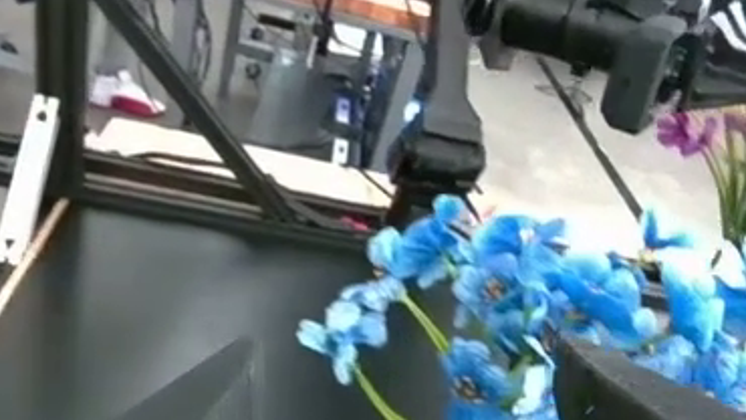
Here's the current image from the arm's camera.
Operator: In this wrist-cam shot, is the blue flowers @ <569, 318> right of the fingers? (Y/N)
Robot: Y
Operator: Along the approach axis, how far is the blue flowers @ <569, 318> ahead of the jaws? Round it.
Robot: 0.08 m.
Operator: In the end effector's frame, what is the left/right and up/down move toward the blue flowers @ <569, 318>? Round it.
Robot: Right 0.05 m / down 0.03 m.
